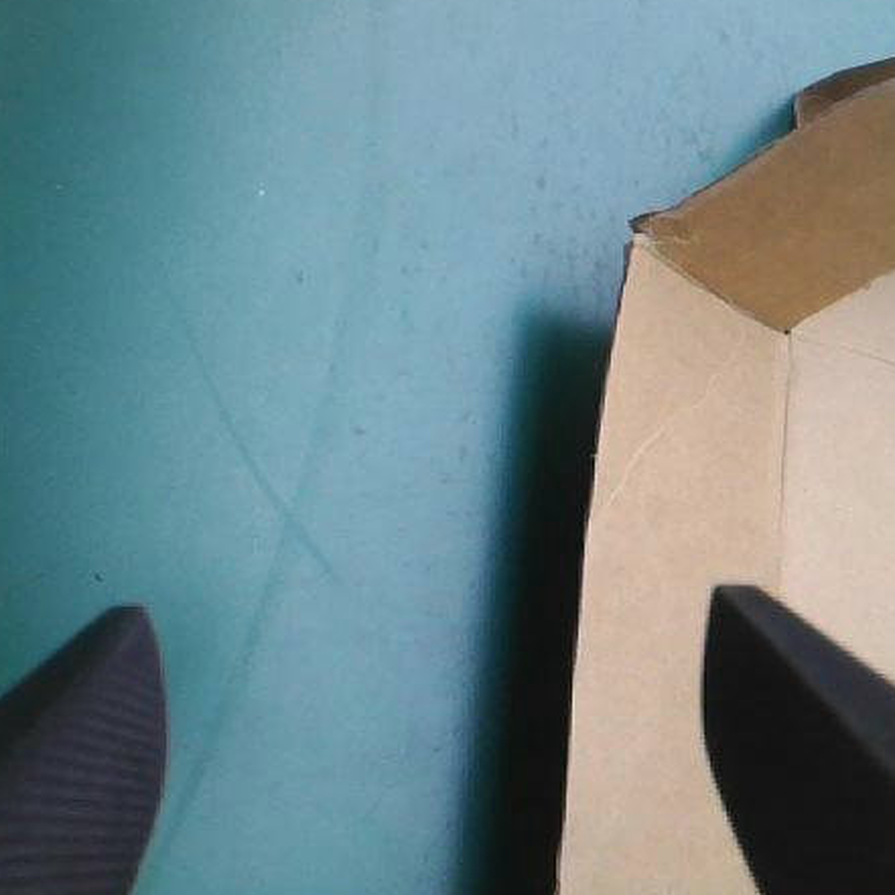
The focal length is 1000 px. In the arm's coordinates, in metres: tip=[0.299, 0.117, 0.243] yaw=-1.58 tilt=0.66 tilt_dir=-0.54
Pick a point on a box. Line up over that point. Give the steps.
Box: pixel (843, 400)
Going straight down, the gripper lands at: (199, 641)
Offset right in the image ≈ 0.234 m
Offset up in the image ≈ 0.080 m
Image right, in the arm's axes = (cos(yaw), sin(yaw)) = (cos(-1.58), sin(-1.58)) = (-0.009, -1.000)
Image up, in the arm's axes = (-sin(yaw), cos(yaw)) = (1.000, -0.009)
Move = offset right * image right + offset up * image up = 0.234 * (-0.009, -1.000) + 0.080 * (1.000, -0.009) = (0.078, -0.235) m
Goal = tip + move = (0.299, 0.117) + (0.078, -0.235) = (0.377, -0.118) m
Length of the move = sqrt(0.078^2 + (-0.235)^2) = 0.248 m
Already lined up (within 0.02 m)? 0.248 >= 0.02, so no
